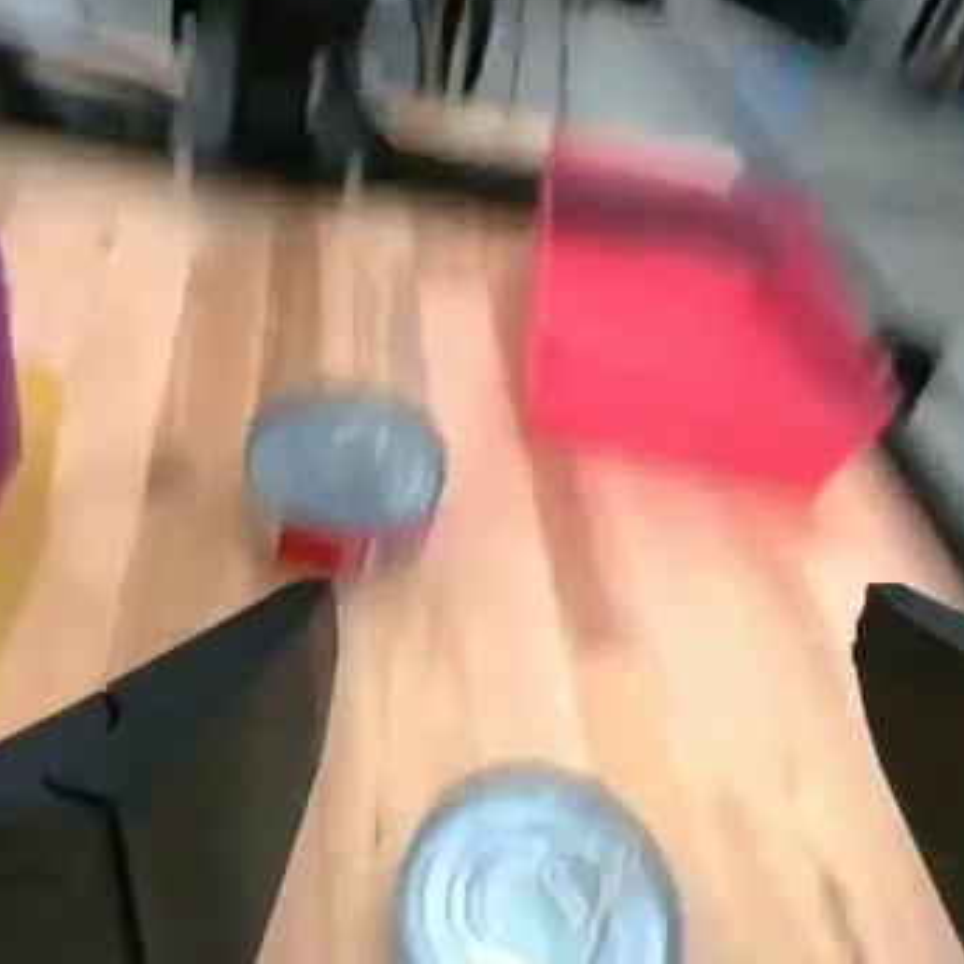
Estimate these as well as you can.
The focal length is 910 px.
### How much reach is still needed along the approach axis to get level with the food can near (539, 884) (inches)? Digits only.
4.5

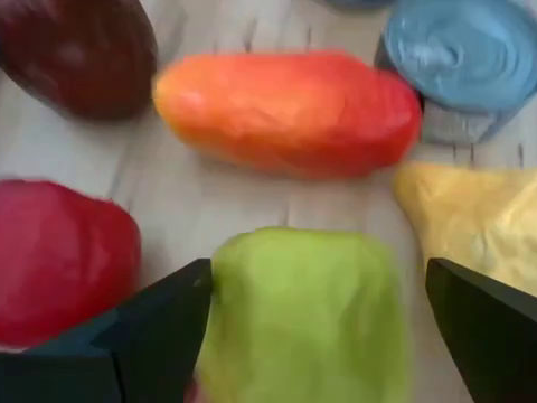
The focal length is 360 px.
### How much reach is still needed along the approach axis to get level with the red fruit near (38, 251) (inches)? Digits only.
0.2

